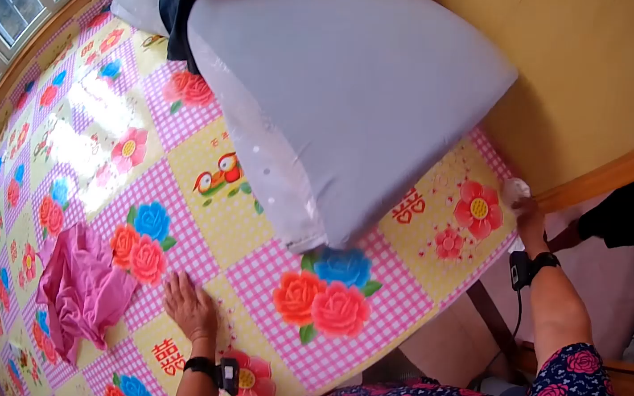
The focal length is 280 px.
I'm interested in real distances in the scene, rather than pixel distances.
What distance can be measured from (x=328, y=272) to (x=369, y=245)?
0.093m

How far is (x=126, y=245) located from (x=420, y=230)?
2.172 ft

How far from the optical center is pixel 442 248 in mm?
514

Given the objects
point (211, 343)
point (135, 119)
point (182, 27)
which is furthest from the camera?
point (135, 119)

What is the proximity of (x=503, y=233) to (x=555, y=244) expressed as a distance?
108.8cm

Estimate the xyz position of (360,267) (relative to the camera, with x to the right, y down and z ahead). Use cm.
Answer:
(8.3, 13.2, 50.7)

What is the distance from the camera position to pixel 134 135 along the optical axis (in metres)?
0.594

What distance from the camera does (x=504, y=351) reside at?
3.617ft

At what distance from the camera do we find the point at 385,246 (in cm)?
51.7

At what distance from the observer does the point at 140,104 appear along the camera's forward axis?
0.625 m

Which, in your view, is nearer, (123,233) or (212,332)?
(212,332)

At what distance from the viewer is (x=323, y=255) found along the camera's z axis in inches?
20.30

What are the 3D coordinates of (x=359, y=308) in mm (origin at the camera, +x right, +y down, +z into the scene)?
(79, 210, 488)

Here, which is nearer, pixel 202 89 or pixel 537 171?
pixel 537 171

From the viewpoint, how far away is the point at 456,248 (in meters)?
0.513

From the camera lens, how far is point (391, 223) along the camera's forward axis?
52.9 centimetres

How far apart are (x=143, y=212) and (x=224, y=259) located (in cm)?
23.8

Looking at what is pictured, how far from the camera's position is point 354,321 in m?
0.480

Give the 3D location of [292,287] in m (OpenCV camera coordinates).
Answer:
(-0.049, 0.168, 0.500)

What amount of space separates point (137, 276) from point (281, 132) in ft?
1.492

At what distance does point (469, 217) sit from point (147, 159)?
0.762 m

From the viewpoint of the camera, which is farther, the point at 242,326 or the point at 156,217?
the point at 156,217

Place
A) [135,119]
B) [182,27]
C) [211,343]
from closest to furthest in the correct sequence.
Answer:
[211,343]
[182,27]
[135,119]
